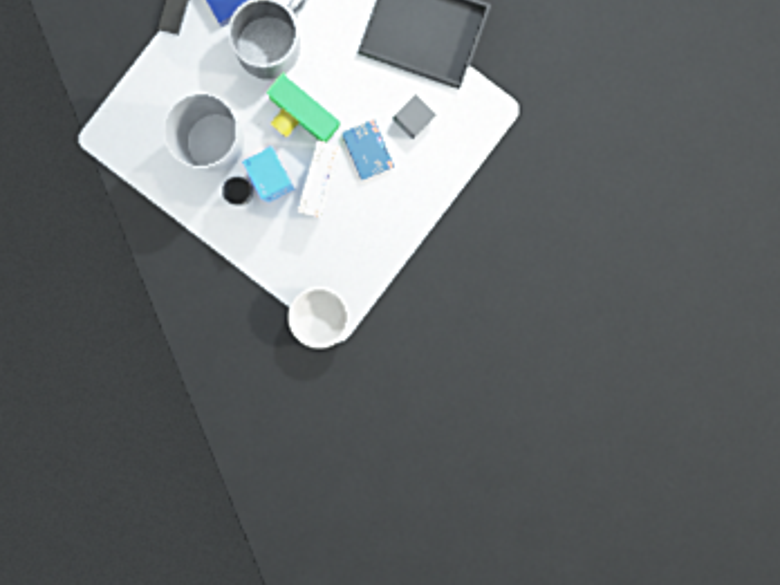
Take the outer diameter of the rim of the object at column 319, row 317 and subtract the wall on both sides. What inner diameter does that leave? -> 6.8 cm
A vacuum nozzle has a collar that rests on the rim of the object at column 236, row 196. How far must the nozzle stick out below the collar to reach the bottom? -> 5.2 cm
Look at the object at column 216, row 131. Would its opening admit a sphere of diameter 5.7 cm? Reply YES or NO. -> YES
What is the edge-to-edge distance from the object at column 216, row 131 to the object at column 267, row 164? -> 1.4 cm
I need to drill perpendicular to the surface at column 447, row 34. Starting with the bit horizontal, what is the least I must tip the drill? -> 90 degrees
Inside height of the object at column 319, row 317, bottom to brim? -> 4.4 cm
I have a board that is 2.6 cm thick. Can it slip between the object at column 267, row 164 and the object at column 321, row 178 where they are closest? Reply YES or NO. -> NO
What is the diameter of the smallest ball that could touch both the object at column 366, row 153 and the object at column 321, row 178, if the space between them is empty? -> 1.1 cm
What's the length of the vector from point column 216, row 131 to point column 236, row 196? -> 8.7 cm
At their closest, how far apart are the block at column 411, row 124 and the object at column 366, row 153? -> 2.1 cm
